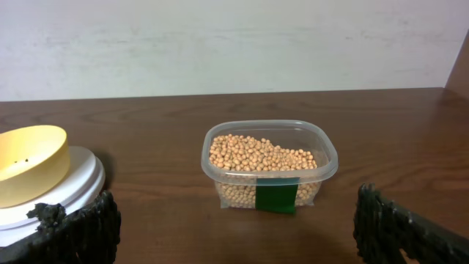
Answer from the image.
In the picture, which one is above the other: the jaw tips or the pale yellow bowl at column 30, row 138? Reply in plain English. The pale yellow bowl at column 30, row 138 appears above the jaw tips in the picture.
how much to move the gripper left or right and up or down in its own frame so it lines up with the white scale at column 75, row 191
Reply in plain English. To center the white scale at column 75, row 191 on the tool axis, the gripper moves 7 in to the left and 4 in down.
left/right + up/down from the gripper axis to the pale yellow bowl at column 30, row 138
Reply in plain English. The in-plane displacement from the gripper axis to the pale yellow bowl at column 30, row 138 amounts to 11 in to the left and 3 in down.
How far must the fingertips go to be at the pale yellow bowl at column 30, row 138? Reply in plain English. From the fingertips, the distance to the pale yellow bowl comes to 14 in.
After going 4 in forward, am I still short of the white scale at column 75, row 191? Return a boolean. True
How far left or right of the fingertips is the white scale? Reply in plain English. I need to move sideways to line up with the white scale, and the move is 7 in to the left.
